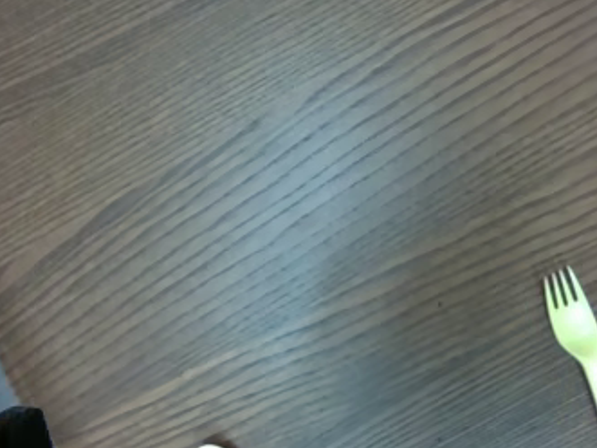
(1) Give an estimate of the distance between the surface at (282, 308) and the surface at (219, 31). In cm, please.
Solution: Estimated: 18 cm.
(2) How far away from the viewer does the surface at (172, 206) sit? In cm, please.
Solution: It's about 38 cm away.
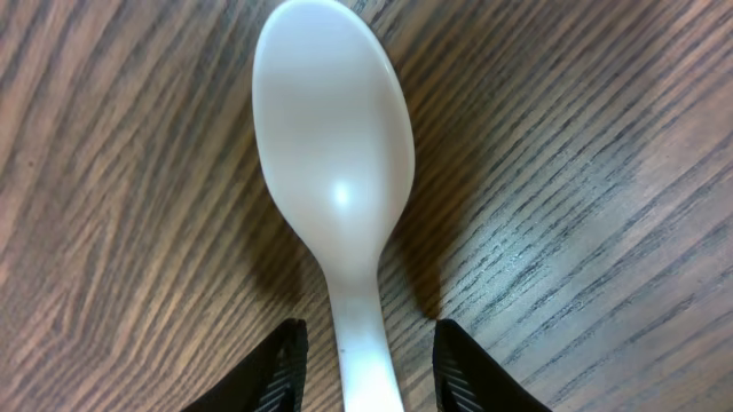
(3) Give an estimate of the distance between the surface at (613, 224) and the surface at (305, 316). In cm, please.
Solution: Estimated: 8 cm.
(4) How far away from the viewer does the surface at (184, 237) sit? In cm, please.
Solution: It's about 10 cm away.
